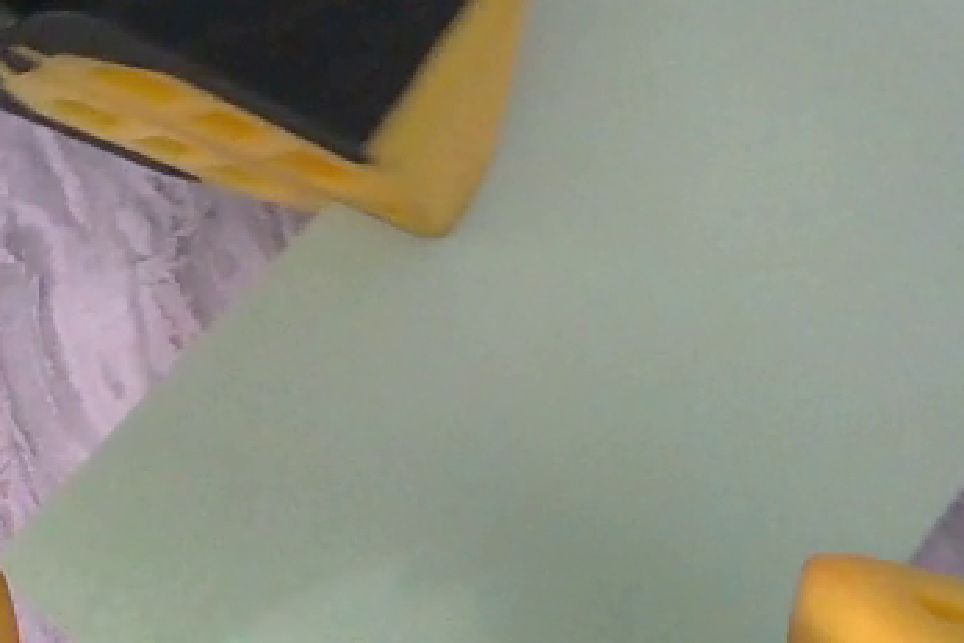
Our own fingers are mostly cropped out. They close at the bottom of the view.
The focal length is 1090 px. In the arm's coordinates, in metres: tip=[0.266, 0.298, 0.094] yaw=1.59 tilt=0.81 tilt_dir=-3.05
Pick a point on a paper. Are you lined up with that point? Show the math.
Paper: pixel (441, 544)
Spot straight below the gripper: (442, 616)
Gap right in the picture ≈ 0.000 m
Gap up in the picture ≈ 0.010 m
Picture right, in the arm's axes = (cos(yaw), sin(yaw)) = (cos(1.59), sin(1.59)) = (-0.019, 1.000)
Picture up, in the arm's axes = (-sin(yaw), cos(yaw)) = (-1.000, -0.019)
Move = gap right × picture right + gap up × picture up = 0.000 × (-0.019, 1.000) + 0.010 × (-1.000, -0.019) = (-0.010, 0.000) m
New position = tip + move = (0.266, 0.298) + (-0.010, 0.000) = (0.256, 0.298) m
Length of the move = √((-0.010)² + 0.000²) = 0.010 m
Lined up (within 0.02 m)? 0.010 < 0.02, so yes
